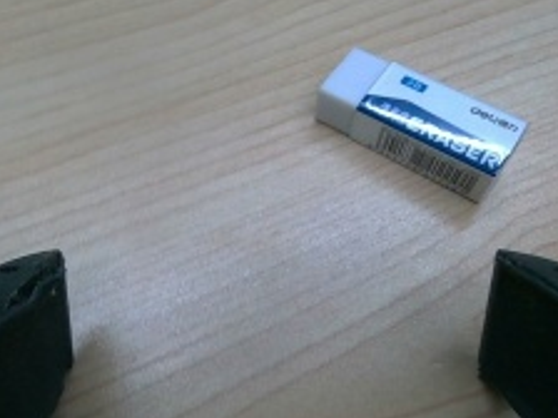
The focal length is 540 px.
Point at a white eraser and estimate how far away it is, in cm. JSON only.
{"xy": [439, 130], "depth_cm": 11.5}
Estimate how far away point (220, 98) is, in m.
0.136
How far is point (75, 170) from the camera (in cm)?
12.6
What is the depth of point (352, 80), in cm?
12.4
